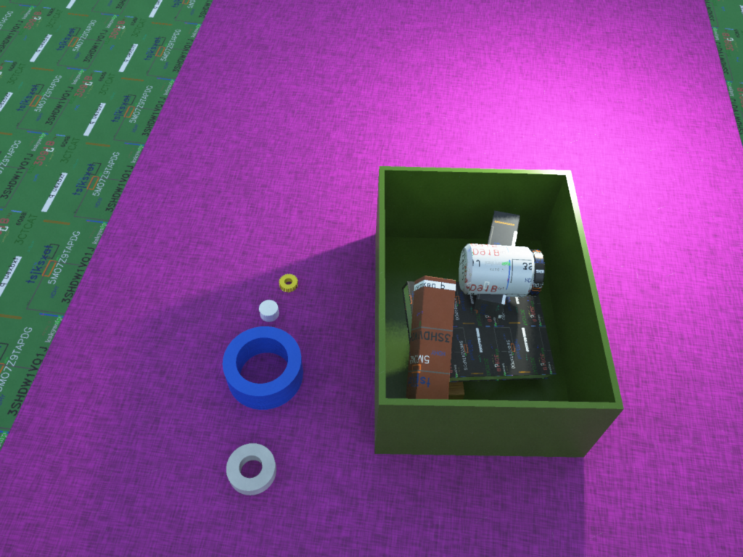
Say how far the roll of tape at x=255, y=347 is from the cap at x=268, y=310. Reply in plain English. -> roughly 0.070 metres
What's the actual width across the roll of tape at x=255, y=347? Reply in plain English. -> I'd say 0.112 metres.
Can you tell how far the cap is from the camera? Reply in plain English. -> It's 1.056 metres away.
